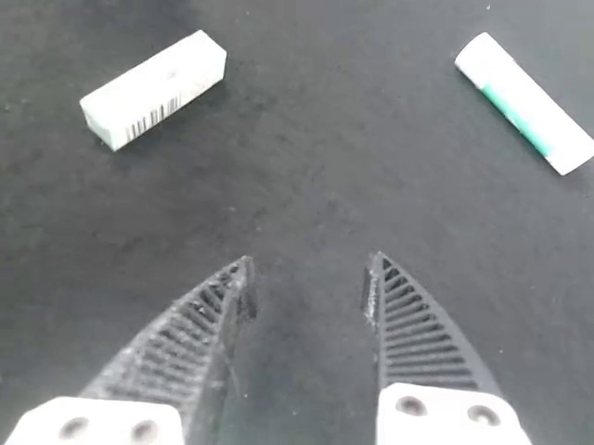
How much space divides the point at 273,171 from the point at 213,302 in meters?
0.076

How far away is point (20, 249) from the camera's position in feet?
0.458

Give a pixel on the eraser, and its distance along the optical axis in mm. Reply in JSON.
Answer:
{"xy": [155, 90], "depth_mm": 160}

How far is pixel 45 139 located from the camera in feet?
0.516

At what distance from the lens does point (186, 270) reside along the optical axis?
149 mm

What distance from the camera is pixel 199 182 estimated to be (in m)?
0.164

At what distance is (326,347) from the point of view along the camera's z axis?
0.490 ft

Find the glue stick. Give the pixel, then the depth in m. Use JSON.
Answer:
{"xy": [524, 103], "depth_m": 0.209}

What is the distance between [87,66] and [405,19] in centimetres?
16.4

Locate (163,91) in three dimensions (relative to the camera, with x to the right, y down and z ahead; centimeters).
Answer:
(-5.4, -5.1, 16.2)

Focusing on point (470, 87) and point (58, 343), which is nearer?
point (58, 343)

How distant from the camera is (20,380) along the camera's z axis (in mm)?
125

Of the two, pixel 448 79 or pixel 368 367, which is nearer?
pixel 368 367

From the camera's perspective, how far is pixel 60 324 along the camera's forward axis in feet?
0.438

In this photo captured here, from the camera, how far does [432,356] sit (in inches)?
3.59

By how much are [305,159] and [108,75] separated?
8.9 centimetres

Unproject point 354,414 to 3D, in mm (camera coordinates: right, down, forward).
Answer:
(17, 65, 143)

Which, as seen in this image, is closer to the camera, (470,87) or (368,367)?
(368,367)

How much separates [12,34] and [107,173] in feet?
0.256
